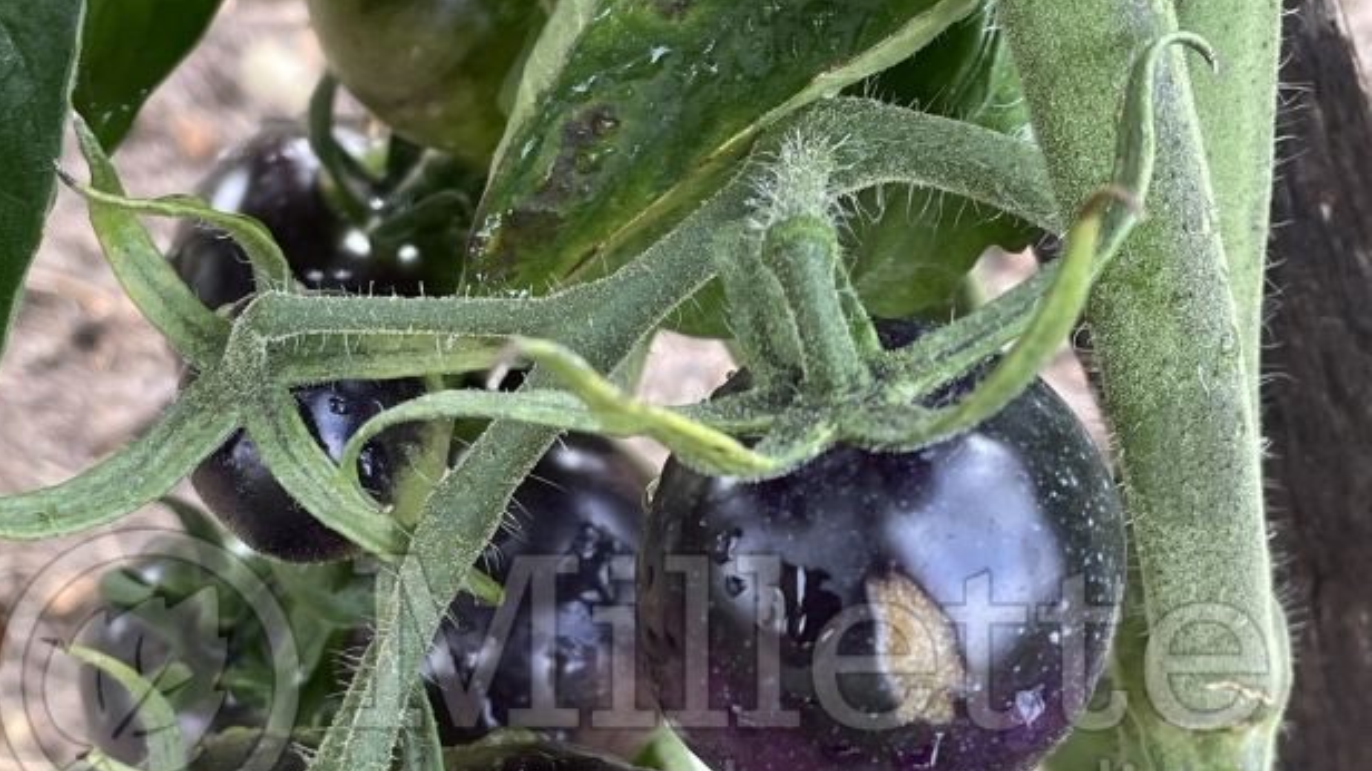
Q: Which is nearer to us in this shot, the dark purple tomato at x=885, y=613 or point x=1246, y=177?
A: dark purple tomato at x=885, y=613
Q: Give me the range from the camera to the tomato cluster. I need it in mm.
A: 269
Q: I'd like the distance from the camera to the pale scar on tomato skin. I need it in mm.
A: 234
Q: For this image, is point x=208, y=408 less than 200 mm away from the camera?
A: No
